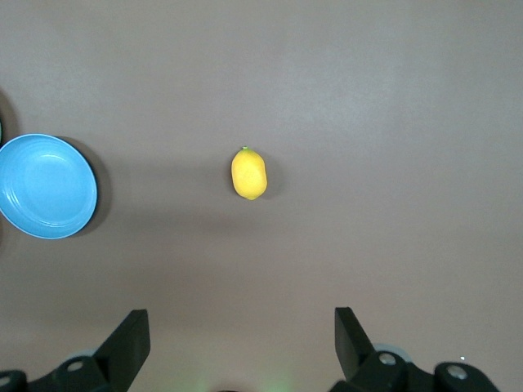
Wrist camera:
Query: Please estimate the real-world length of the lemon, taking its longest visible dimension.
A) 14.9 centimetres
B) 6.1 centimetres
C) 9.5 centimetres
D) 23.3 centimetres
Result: C)
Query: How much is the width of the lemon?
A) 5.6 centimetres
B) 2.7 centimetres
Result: A)
